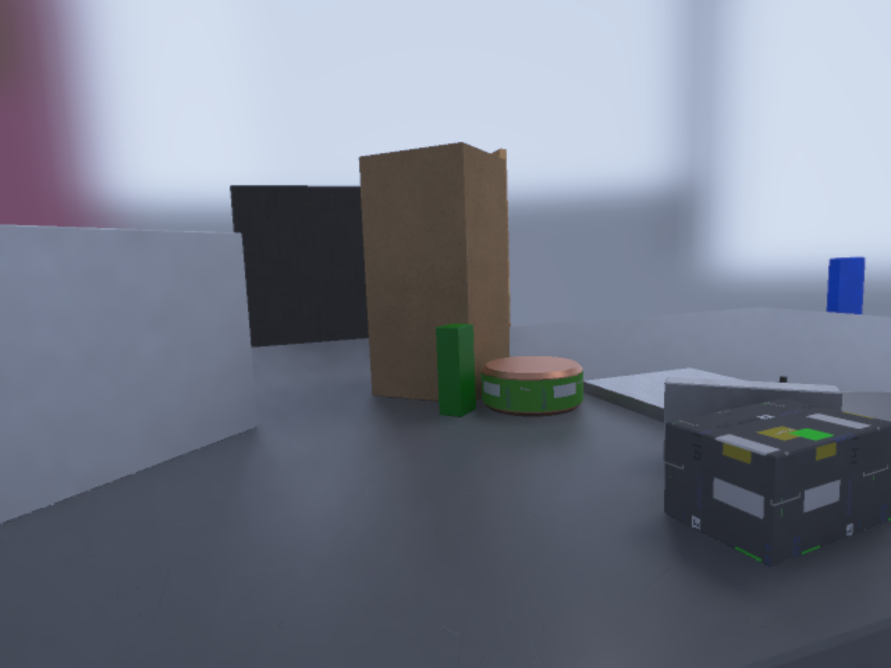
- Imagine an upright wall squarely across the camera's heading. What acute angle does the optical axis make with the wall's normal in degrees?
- approx. 7°
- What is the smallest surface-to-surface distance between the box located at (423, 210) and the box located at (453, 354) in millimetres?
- approx. 13 millimeters
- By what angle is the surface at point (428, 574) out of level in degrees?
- approx. 0°
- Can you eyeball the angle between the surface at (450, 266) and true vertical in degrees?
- approx. 0°
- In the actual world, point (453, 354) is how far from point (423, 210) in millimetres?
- approx. 130 millimeters
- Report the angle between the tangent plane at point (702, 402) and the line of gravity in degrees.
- approx. 0°
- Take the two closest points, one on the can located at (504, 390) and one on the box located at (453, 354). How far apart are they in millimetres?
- approx. 7 millimeters
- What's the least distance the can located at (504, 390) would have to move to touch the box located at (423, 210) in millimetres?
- approx. 6 millimeters
